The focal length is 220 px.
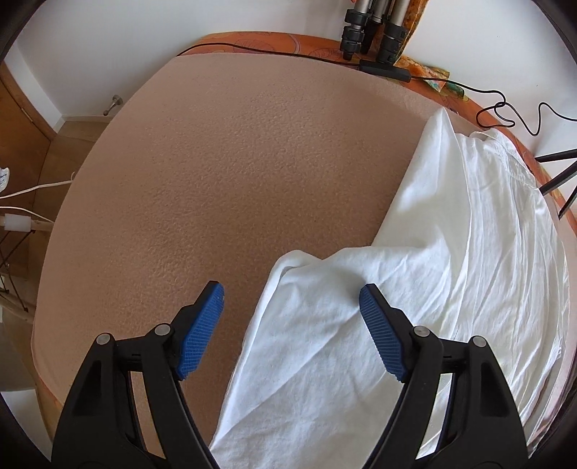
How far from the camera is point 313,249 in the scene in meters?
0.154

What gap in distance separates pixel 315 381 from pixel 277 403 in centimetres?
3.2

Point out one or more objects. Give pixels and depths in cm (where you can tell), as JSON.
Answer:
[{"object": "black cord", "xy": [501, 104]}, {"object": "white garment", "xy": [450, 251], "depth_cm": 13.6}]

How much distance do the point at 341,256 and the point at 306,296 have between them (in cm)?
3.1

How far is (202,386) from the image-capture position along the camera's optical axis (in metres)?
0.123

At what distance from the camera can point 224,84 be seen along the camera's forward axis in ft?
0.682

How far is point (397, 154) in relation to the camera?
18.1 centimetres

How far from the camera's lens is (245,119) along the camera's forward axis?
7.49 inches

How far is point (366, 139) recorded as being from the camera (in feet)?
0.607

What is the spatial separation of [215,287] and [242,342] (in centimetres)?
4.5

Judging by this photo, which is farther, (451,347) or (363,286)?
(363,286)

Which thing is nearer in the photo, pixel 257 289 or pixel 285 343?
pixel 285 343

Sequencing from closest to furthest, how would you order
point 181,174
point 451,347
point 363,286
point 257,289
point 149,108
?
point 451,347, point 363,286, point 257,289, point 181,174, point 149,108

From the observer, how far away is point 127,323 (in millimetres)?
134

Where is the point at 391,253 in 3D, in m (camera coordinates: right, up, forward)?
(0.060, -0.015, 0.123)

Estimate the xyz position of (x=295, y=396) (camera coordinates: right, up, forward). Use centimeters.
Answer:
(0.3, -11.4, 12.1)

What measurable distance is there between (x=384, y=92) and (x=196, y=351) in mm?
289

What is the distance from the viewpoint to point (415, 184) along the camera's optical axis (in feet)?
0.504
